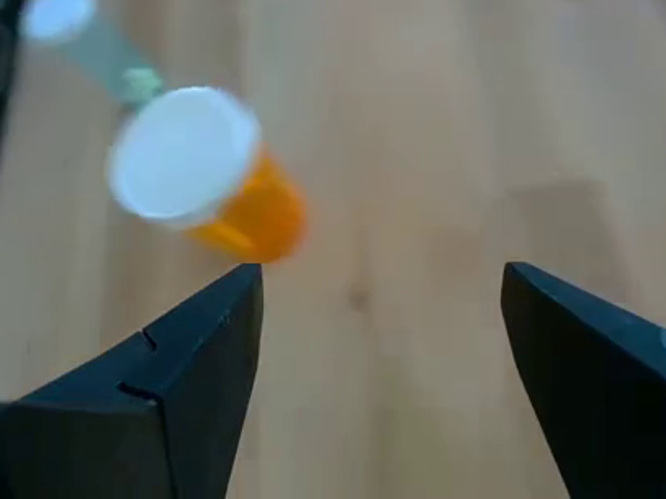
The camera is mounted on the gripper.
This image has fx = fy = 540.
> With the wide orange bottle near (218, 190) as the fixed target, is the thin green bottle near (85, 31) moved down or up in the image?
a. down
b. up
a.
> in this photo, which way does the thin green bottle near (85, 31) have to slide to end up at the wide orange bottle near (218, 190): right or left?
a. left
b. right
b.
